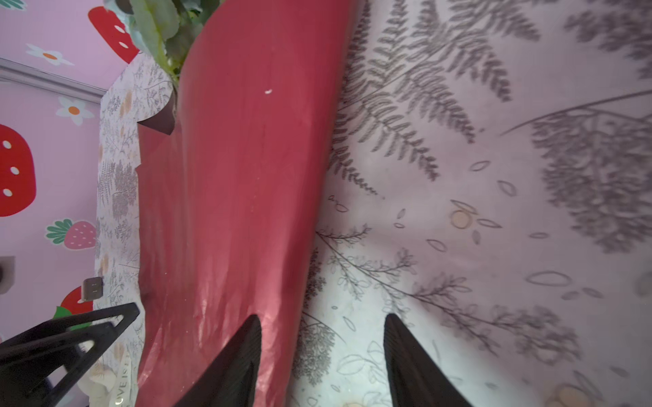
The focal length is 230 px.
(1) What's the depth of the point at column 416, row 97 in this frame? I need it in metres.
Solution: 0.109
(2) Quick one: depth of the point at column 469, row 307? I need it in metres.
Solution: 0.093
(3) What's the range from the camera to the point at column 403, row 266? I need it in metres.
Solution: 0.109
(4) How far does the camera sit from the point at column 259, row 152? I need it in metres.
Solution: 0.119
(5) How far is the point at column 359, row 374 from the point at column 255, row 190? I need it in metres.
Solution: 0.107
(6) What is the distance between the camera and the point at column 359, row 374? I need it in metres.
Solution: 0.121
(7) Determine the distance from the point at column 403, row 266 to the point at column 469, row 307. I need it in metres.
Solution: 0.029
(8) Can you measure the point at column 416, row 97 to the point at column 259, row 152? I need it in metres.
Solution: 0.081
